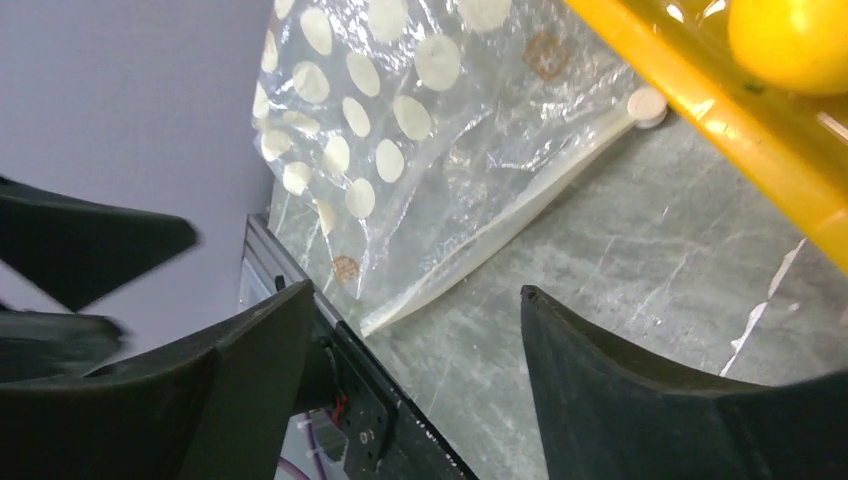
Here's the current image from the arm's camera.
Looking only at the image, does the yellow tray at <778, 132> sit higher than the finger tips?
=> yes
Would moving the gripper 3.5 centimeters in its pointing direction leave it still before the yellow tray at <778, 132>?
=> no
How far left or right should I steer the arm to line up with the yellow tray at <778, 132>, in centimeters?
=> 10.0 centimeters right
